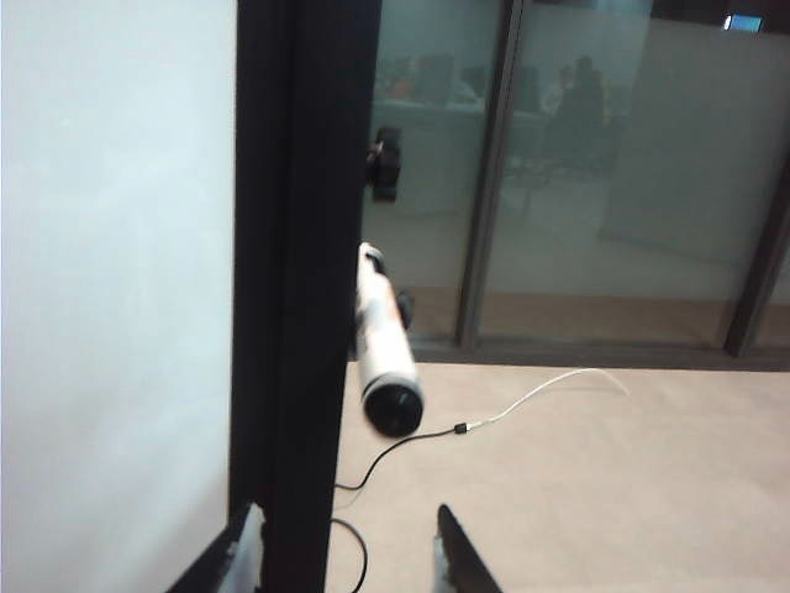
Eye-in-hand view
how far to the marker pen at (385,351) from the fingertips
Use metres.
0.061

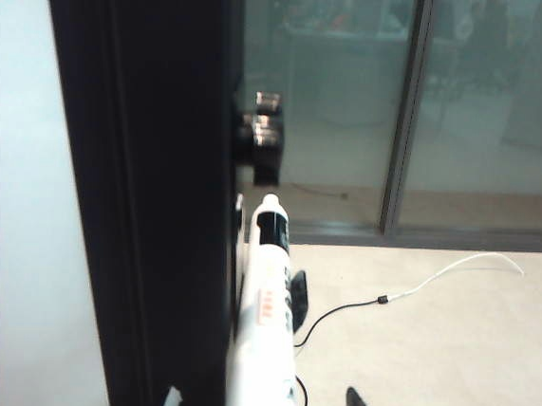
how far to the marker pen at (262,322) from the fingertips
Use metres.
0.018

